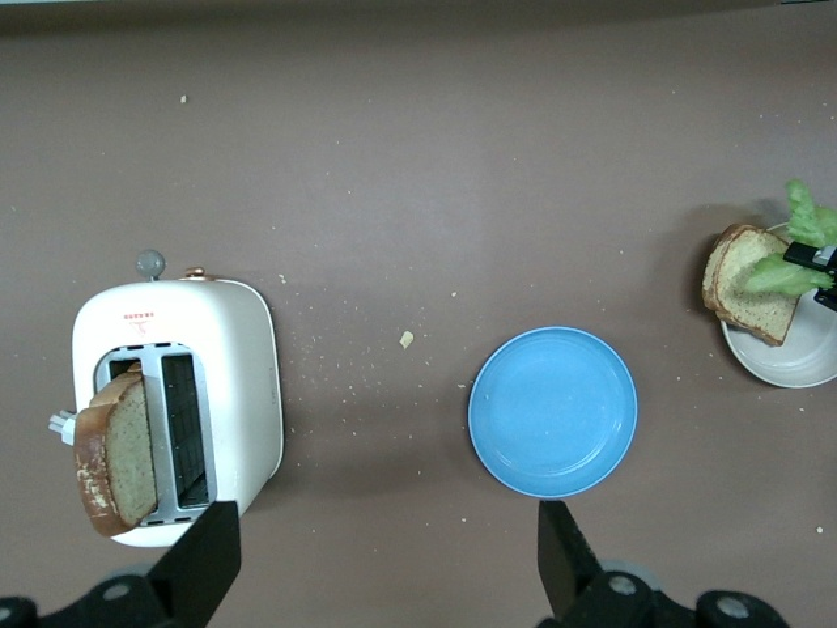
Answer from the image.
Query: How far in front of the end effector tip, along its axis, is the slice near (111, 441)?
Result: 18.4 centimeters.
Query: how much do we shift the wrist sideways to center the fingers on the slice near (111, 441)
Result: 20.8 centimeters left.
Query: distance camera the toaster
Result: 40.9 centimeters.
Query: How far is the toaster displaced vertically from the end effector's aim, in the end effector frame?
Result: 3.2 centimeters up.
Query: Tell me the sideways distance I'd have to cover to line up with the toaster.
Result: 17.4 centimeters left.
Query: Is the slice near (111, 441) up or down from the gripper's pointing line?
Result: Down.
